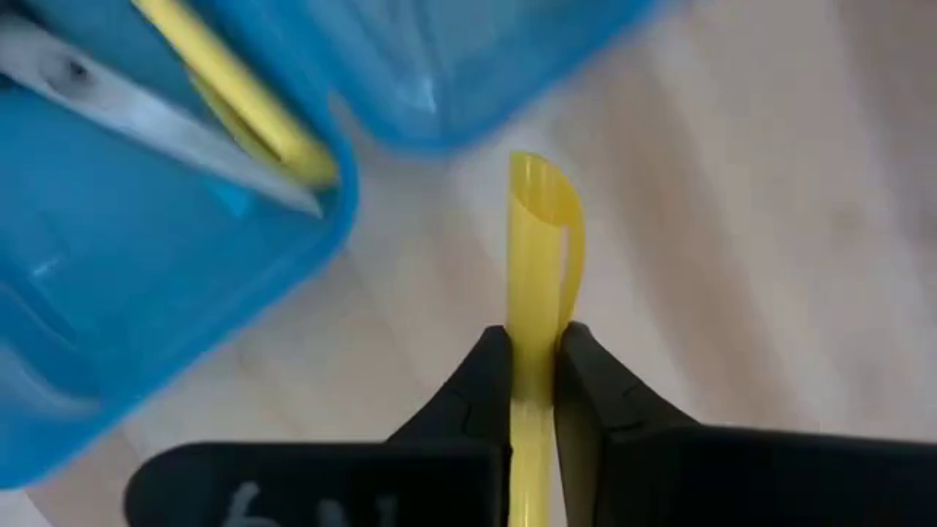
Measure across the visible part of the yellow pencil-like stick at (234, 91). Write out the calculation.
Physical size ≈ 1.1 cm
Edges: (224, 102), (251, 75)
Size in pixels = √((251 - 224)² + (102 - 75)²) = 38 px
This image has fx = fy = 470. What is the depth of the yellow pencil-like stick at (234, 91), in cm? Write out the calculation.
Distance from the camera = focal length · physical size / size in pixels = 470 · 1.1 / 38 = 13.6 cm
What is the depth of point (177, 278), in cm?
15.7
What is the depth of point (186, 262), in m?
0.16
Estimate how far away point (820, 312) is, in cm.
17.9
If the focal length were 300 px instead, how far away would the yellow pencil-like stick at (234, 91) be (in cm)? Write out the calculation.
Distance from the camera = focal length · physical size / size in pixels = 300 · 1.1 / 38 = 8.7 cm
